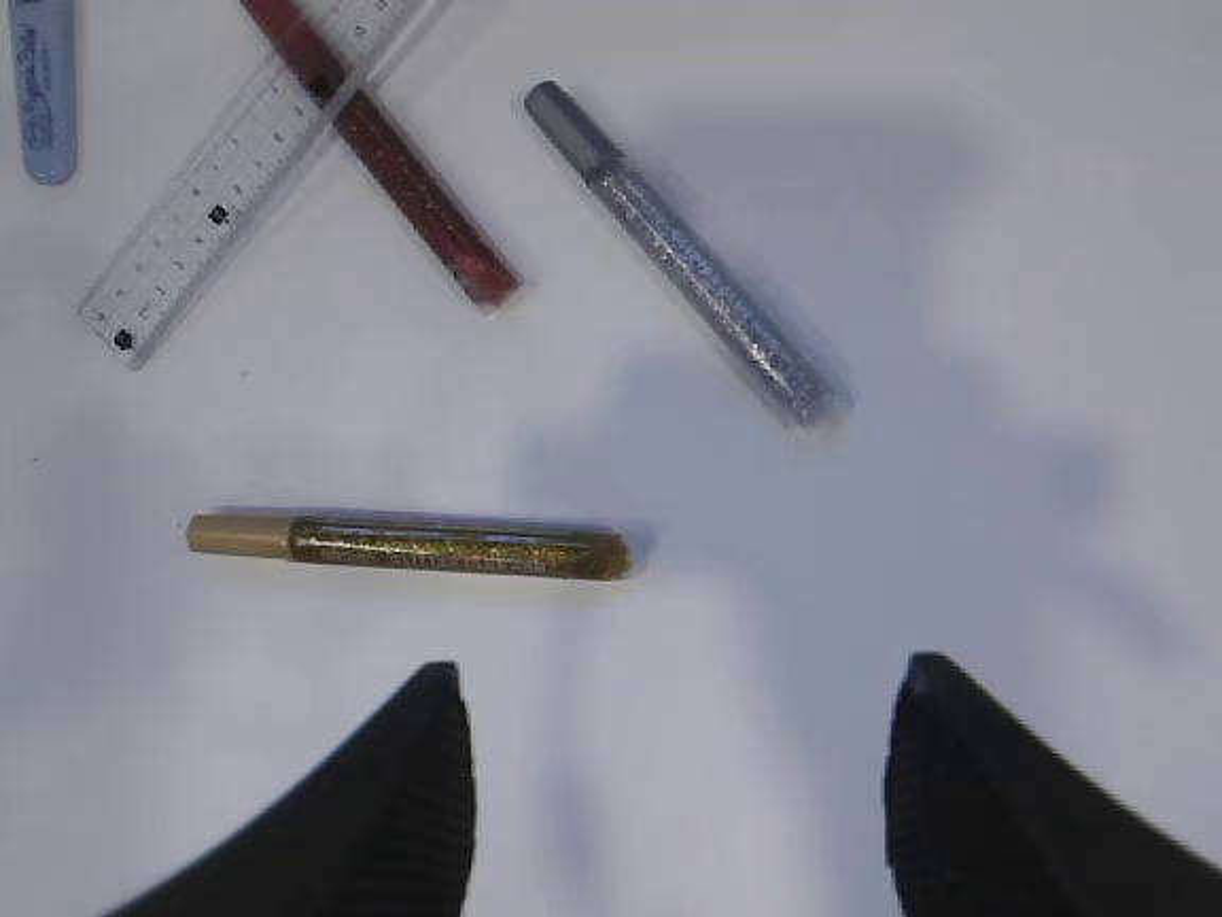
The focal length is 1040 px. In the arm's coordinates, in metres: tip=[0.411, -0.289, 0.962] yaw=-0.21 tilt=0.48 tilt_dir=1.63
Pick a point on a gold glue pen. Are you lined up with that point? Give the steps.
Gold glue pen: at (404, 546)
Spot straight below the gripper: (746, 578)
Offset right in the picture ≈ -0.097 m
Offset up in the picture ≈ 0.010 m
Picture right, in the arm's axes = (cos(yaw), sin(yaw)) = (cos(-0.21), sin(-0.21)) = (0.978, -0.208)
Picture up, in the arm's axes = (-sin(yaw), cos(yaw)) = (0.208, 0.978)
Move = offset right × picture right + offset up × picture up = -0.097 × (0.978, -0.208) + 0.010 × (0.208, 0.978) = (-0.093, 0.030) m
Goal = tip + move = (0.411, -0.289) + (-0.093, 0.030) = (0.318, -0.259) m
Distance to move = √((-0.093)² + 0.030²) = 0.098 m
Lined up (within 0.02 m)? 0.098 ≥ 0.02, so no
